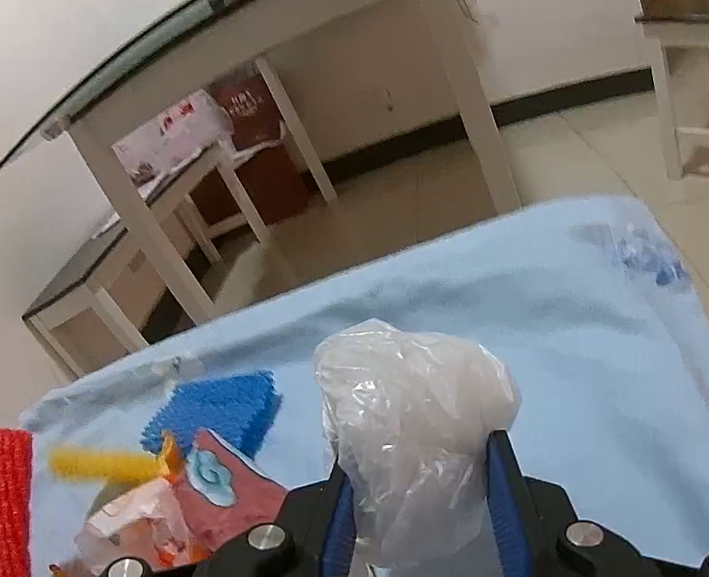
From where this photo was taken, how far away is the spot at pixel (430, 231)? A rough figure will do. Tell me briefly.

Looking through the camera, the spot at pixel (430, 231) is about 1.36 m away.

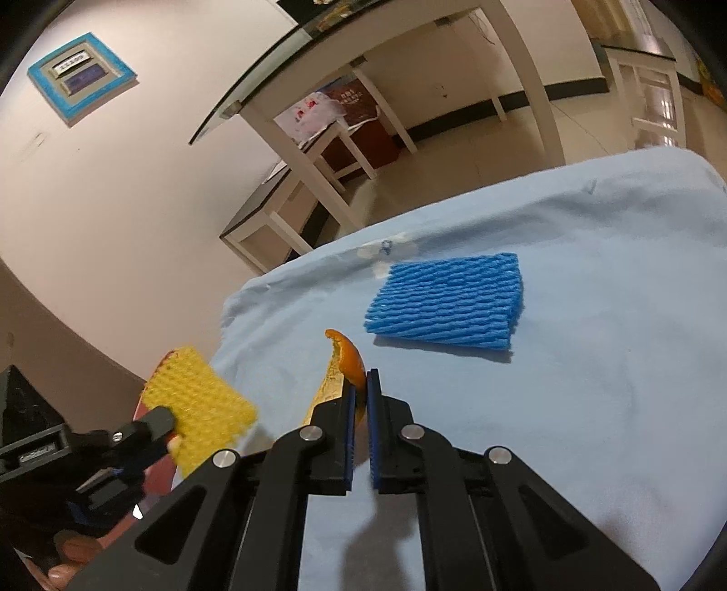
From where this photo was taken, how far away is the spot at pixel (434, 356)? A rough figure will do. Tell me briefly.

Looking through the camera, the spot at pixel (434, 356) is about 0.15 m away.

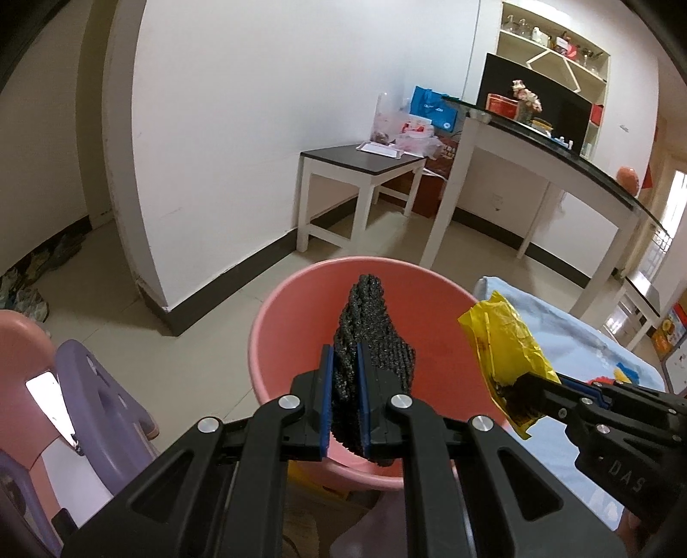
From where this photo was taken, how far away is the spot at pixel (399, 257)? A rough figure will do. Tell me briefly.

Looking through the camera, the spot at pixel (399, 257) is about 1.31 m away.

